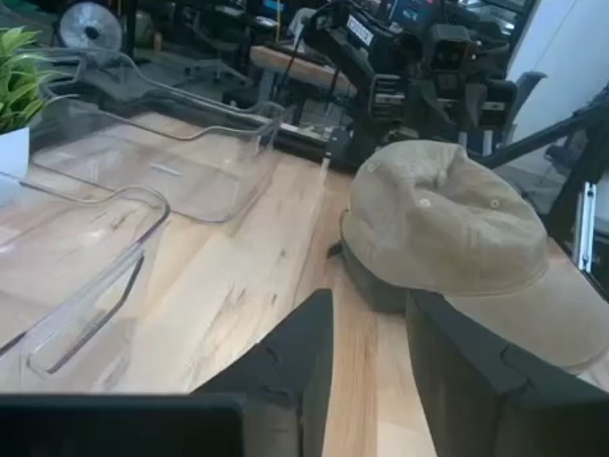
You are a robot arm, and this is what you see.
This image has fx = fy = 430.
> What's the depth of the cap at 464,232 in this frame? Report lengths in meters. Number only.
0.338
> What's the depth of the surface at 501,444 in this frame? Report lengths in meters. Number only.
0.058
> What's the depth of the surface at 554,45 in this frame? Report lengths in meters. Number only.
3.676
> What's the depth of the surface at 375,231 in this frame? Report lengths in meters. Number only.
0.375
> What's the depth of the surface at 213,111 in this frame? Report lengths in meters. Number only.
0.788
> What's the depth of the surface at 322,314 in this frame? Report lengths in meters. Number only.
0.088
